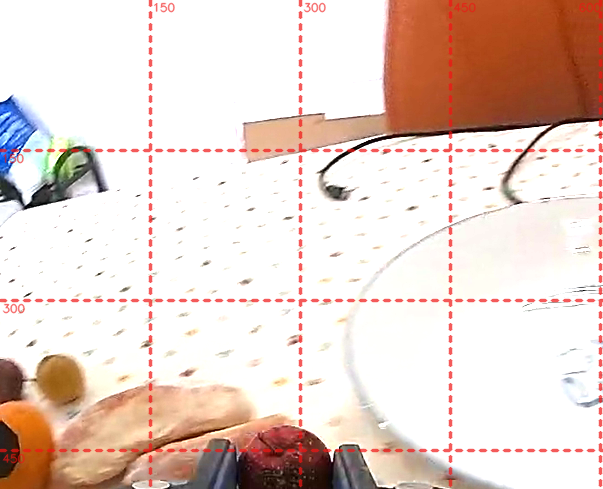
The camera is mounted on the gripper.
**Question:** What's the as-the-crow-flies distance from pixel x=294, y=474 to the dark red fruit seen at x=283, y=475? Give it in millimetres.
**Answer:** 2

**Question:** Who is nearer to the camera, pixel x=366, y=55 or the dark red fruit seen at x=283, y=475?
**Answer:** dark red fruit seen at x=283, y=475

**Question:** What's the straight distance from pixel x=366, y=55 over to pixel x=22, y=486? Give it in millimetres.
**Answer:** 1641

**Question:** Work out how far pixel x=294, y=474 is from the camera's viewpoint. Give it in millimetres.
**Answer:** 125

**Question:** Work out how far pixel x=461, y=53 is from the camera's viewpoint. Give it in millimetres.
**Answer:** 637

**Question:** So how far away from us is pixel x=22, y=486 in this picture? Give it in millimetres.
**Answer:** 260

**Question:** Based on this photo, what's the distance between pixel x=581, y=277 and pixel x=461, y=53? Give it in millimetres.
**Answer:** 385

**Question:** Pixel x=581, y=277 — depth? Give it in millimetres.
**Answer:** 311

